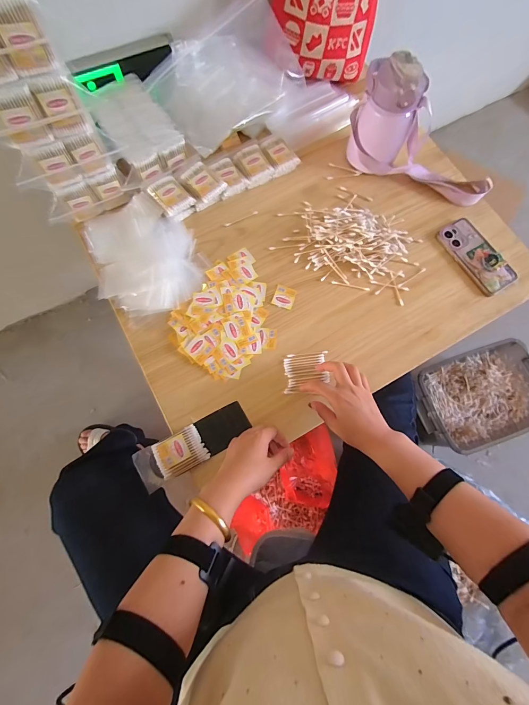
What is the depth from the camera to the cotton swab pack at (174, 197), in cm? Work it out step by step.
Edges: (157, 180), (188, 216)
Real size across the line of sight ≈ 8.9 cm
Apparent size = √((188 − 157)² + (216 − 180)²) = 48 px
Focal length ≈ 310 px
Depth = focal length × real size / apparent size = 310 × 8.9 / 48 = 57.5 cm
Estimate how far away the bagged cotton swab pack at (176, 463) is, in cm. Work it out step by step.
Edges: (139, 474), (201, 439)
Real size across the line of sight ≈ 11.4 cm
Apparent size = √((201 − 139)² + (474 − 439)²) = 71 px
Depth = focal length × real size / apparent size = 310 × 11.4 / 71 = 49.8 cm
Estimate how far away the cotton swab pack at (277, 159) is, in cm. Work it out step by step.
Edges: (272, 137), (288, 173)
Real size across the line of sight ≈ 8.2 cm
Apparent size = √((288 − 272)² + (173 − 137)²) = 39 px
Depth = focal length × real size / apparent size = 310 × 8.2 / 39 = 65.2 cm
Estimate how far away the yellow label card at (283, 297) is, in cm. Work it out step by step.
Edges: (273, 294), (294, 301)
Real size across the line of sight ≈ 4.1 cm
Apparent size = √((294 − 273)² + (301 − 294)²) = 22 px
Depth = focal length × real size / apparent size = 310 × 4.1 / 22 = 57.8 cm
